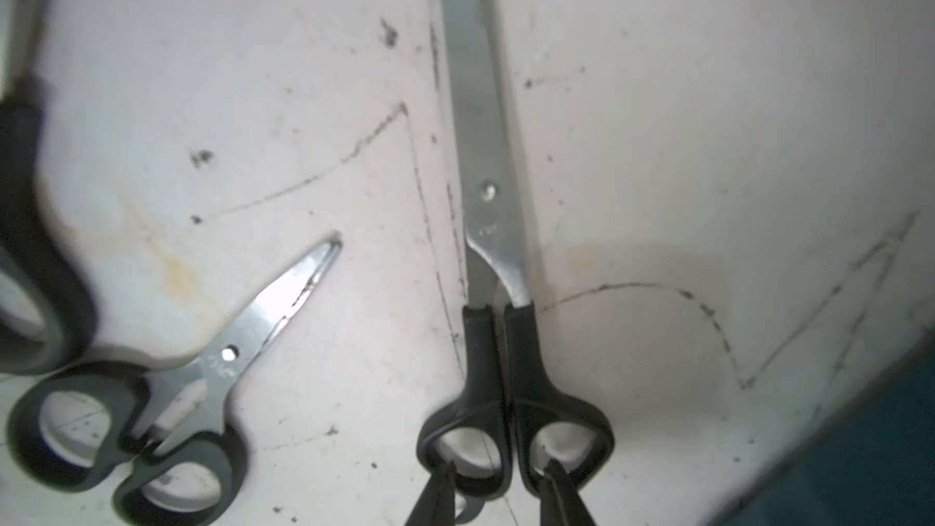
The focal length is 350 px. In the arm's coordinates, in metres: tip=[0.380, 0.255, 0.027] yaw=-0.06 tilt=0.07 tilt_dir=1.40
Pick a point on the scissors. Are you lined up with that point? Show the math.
Scissors: at (136, 392)
Where the gripper would land: (496, 469)
Gap right in the picture ≈ -0.096 m
Gap up in the picture ≈ 0.022 m
Picture right, in the arm's axes = (cos(yaw), sin(yaw)) = (cos(-0.06), sin(-0.06)) = (0.998, -0.060)
Picture up, in the arm's axes = (-sin(yaw), cos(yaw)) = (0.060, 0.998)
Move = gap right × picture right + gap up × picture up = -0.096 × (0.998, -0.060) + 0.022 × (0.060, 0.998) = (-0.094, 0.028) m
New position = tip + move = (0.380, 0.255) + (-0.094, 0.028) = (0.286, 0.283) m
Distance to move = √((-0.094)² + 0.028²) = 0.098 m
Lined up (within 0.02 m)? 0.098 ≥ 0.02, so no
